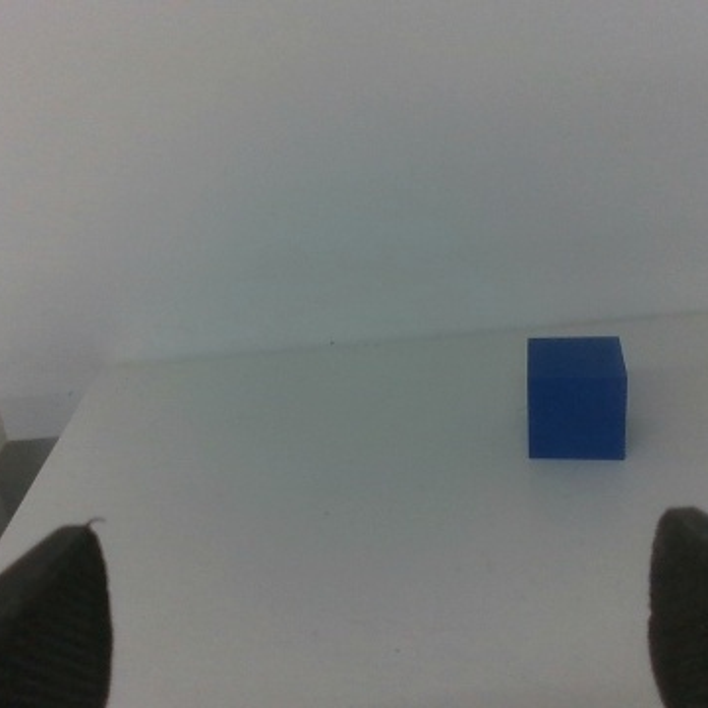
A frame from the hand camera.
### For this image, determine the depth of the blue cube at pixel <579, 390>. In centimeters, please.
That's 47 cm.

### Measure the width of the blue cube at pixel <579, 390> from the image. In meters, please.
Best guess: 0.05 m.

